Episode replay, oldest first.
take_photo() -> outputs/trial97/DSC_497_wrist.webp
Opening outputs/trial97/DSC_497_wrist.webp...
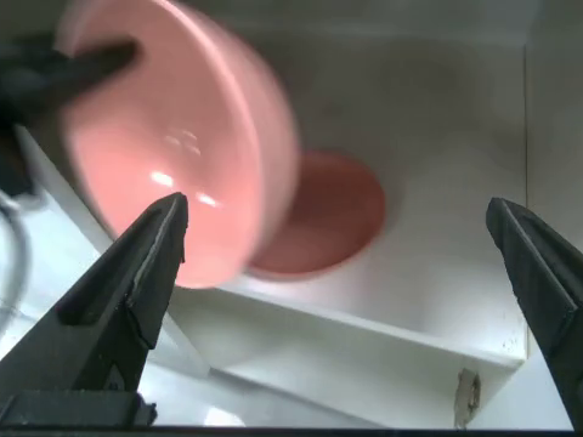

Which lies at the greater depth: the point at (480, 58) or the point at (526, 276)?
point at (480, 58)
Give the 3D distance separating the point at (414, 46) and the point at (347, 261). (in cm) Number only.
44.5
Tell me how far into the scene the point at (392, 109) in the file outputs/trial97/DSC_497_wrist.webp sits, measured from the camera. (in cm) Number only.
55.6
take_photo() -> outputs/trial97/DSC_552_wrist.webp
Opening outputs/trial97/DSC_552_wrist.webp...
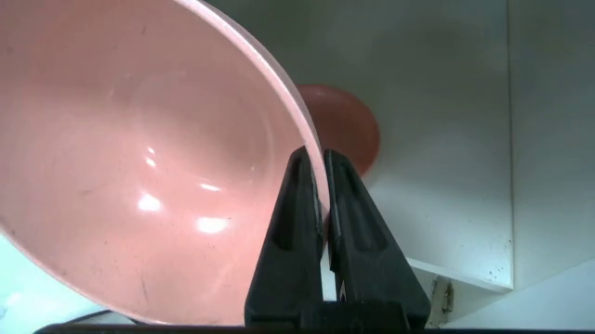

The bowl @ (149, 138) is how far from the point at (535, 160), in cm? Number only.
30.3
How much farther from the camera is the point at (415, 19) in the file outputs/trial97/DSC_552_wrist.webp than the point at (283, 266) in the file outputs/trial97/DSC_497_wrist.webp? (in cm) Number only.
12.4
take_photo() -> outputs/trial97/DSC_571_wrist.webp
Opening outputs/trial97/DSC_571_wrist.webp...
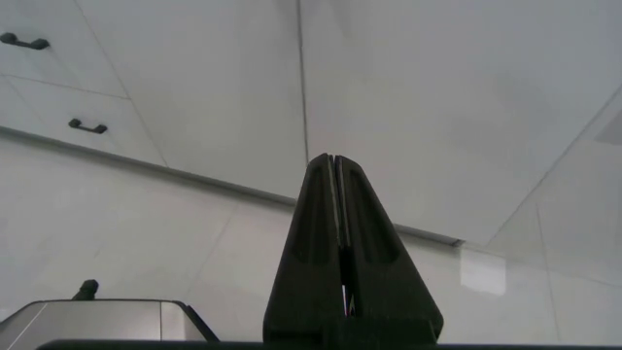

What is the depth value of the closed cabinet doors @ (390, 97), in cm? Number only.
52.7
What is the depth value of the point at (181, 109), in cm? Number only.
67.1
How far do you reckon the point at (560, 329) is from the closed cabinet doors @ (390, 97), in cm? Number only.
63.7
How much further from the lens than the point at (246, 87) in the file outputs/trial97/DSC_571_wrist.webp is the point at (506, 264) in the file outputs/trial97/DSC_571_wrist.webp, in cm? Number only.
19.1
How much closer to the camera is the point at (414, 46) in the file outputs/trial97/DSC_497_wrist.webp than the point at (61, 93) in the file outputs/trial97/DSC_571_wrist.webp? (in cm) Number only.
11.0
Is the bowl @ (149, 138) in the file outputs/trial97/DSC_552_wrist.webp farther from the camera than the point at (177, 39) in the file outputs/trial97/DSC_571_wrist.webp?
no
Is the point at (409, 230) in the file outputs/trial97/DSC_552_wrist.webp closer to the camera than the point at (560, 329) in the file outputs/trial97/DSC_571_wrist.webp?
yes
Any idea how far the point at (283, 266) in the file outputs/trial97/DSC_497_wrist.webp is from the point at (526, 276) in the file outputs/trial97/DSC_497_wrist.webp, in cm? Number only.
28.6
